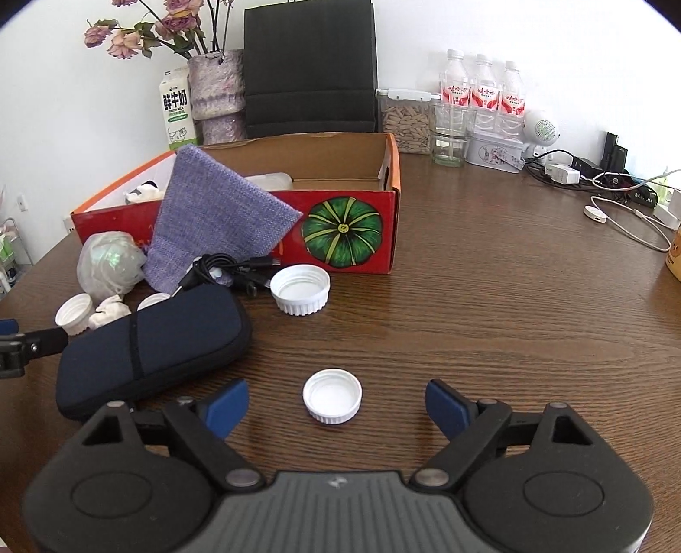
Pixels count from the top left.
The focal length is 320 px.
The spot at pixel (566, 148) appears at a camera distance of 22.4 inches.
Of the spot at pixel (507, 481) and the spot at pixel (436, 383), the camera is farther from the spot at pixel (436, 383).
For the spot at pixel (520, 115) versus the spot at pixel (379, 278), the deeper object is the spot at pixel (520, 115).
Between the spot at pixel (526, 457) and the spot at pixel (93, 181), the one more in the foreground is the spot at pixel (526, 457).
